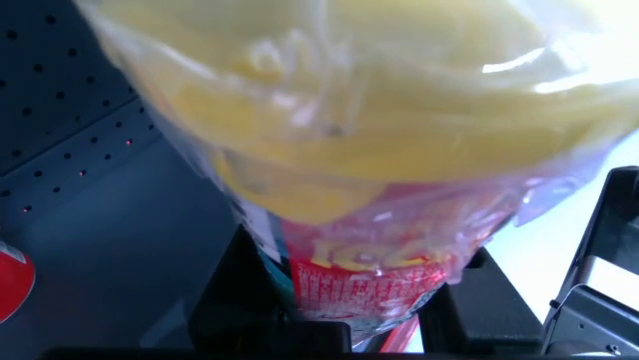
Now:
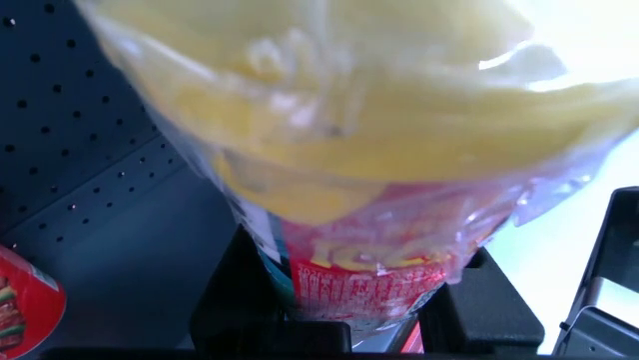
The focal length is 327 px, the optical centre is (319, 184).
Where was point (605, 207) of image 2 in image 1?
[601, 186]
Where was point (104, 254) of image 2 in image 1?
[78, 225]
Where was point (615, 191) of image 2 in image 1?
[612, 170]
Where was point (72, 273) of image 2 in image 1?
[42, 245]
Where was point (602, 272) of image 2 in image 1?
[595, 251]
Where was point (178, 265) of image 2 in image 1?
[158, 238]
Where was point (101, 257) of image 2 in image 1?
[74, 228]
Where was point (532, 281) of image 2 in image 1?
[525, 259]
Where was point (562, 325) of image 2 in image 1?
[552, 303]
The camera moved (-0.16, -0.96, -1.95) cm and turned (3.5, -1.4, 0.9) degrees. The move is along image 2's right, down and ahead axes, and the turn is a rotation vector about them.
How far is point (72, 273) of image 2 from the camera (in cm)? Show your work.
Match in image 1: (42, 245)
Lens distortion: small
Without the rotation = (42, 245) rotated by (-3.5, 1.4, -0.9) degrees = (53, 269)
Shift in x = 53 − 72 = -19 px
Pixels from centre = 53 − 319 = -266 px
Depth = (focal length × move right − pixels from centre × move ahead) ÷ shift = (327 × (-0.16) − (-266) × (-1.95)) ÷ (-19) = (-52.32 − 518.7) ÷ (-19) = -571.02 ÷ (-19) = 30.1 cm
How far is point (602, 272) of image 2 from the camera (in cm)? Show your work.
Match in image 1: (595, 251)
Lens distortion: small
Without the rotation = (595, 251) rotated by (-3.5, 1.4, -0.9) degrees = (614, 269)
Shift in x = 614 − 602 = 12 px
Pixels from centre = 614 − 319 = 295 px
Depth = (focal length × move right − pixels from centre × move ahead) ÷ shift = (327 × (-0.16) − 295 × (-1.95)) ÷ 12 = (-52.32 − (-575.25)) ÷ 12 = 522.93 ÷ 12 = 43.6 cm
